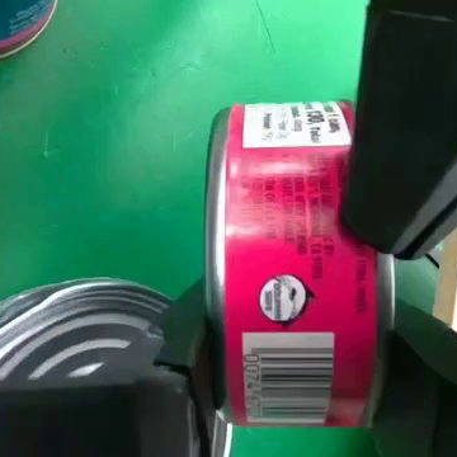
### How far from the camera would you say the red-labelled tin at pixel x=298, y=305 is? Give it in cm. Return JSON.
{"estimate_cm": 7.4}

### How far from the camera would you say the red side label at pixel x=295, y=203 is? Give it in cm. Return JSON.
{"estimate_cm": 7.7}

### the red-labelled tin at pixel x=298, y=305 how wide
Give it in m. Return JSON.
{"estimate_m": 0.034}

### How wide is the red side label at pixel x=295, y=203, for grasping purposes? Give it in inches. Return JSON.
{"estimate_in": 1.2}

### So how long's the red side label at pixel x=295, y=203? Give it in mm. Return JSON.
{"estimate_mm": 68}

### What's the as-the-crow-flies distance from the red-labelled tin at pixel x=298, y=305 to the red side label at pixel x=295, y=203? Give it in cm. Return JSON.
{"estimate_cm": 1.9}

